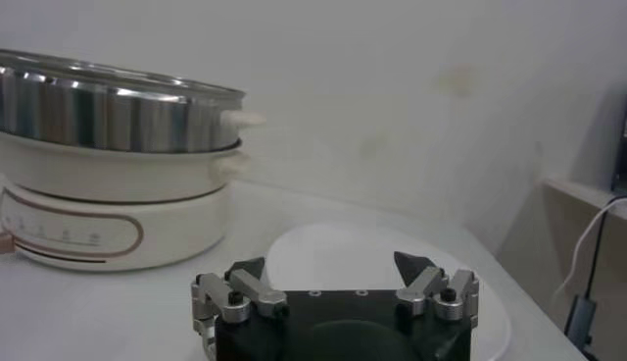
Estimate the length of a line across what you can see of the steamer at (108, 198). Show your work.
Real span: about 22.3 cm
Edge pixels: (96, 270), (131, 69)
Apparent span = sqrt((131 - 96)^2 + (270 - 69)^2) = 204 px
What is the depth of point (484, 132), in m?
0.729
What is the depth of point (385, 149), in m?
0.757
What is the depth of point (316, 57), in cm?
71.9
